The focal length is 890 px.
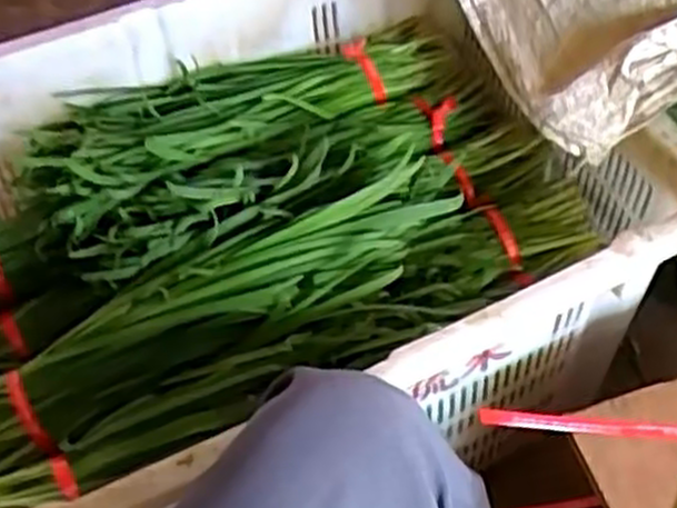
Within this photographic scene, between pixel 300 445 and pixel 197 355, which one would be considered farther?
pixel 197 355

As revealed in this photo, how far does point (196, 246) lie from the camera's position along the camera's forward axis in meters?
0.752

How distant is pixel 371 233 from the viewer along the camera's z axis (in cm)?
72.6

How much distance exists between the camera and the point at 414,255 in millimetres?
736

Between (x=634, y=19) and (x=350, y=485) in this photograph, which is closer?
(x=350, y=485)

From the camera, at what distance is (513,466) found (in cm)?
90.1

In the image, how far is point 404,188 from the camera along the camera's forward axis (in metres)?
0.752

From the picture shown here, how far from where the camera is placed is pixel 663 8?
0.704m

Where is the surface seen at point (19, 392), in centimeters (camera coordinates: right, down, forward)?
(-25.2, 11.3, 71.9)

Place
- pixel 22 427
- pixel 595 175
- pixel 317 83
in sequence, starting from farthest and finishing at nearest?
pixel 317 83 > pixel 595 175 > pixel 22 427

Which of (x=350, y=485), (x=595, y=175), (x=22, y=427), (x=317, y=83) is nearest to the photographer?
(x=350, y=485)

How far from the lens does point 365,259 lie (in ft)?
2.368

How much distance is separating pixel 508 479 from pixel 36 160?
1.793 ft

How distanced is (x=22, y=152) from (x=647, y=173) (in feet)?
1.823

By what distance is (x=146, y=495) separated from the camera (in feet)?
1.804

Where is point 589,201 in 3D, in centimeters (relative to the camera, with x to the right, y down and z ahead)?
(24.4, -4.9, 85.2)

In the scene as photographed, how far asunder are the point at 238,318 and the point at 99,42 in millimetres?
308

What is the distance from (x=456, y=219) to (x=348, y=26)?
0.308 m

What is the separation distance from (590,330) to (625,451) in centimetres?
17.6

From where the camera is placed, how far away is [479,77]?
96.9cm

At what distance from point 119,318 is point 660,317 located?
62.8cm

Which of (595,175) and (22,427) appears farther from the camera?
(595,175)

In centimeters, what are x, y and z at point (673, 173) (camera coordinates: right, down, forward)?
(27.5, -6.5, 72.1)
